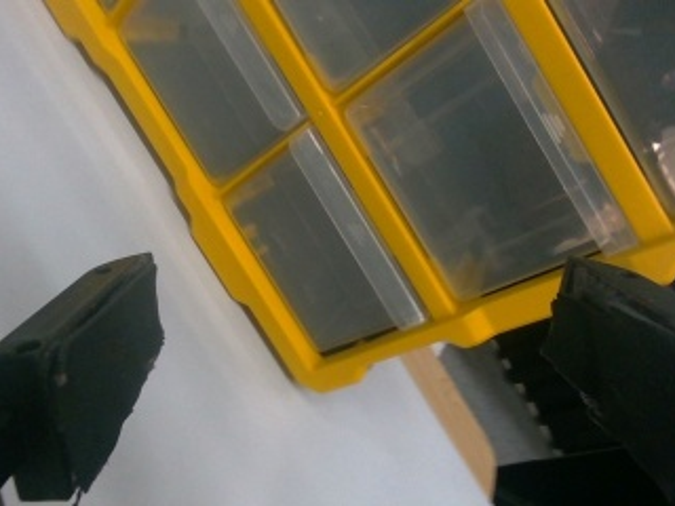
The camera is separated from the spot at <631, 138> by 185 millimeters.
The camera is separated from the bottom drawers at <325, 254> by 257 millimeters.
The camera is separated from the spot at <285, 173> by 250 millimeters.
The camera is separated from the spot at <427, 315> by 239 millimeters.
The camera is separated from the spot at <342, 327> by 270 millimeters.
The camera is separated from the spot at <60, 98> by 245 millimeters.
